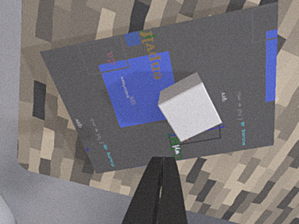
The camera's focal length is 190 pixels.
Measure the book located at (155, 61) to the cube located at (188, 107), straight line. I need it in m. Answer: 0.05 m.
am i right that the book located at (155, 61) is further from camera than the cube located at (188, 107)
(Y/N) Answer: Y.
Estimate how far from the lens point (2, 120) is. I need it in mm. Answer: 222 mm.
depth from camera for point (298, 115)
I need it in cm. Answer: 18 cm.
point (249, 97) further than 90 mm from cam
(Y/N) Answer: Y.
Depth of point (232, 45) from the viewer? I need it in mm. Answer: 147 mm.
